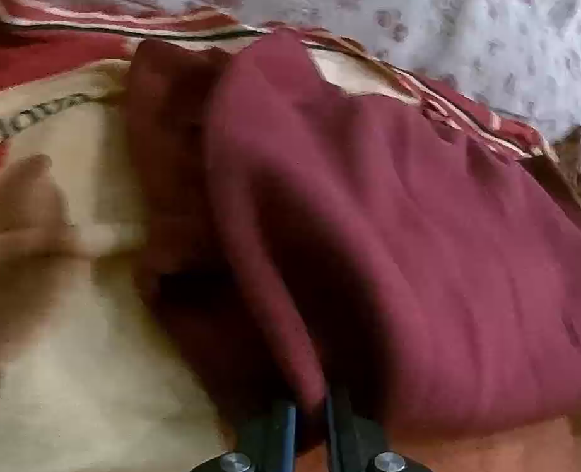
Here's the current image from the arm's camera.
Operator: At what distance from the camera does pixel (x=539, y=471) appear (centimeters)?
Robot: 15.5
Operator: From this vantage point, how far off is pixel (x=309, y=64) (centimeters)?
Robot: 21.9
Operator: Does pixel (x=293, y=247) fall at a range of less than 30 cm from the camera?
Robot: Yes
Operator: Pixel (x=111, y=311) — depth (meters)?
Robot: 0.123
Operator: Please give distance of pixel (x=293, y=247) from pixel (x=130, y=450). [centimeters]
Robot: 8.1
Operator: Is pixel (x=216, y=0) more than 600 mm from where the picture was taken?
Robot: No
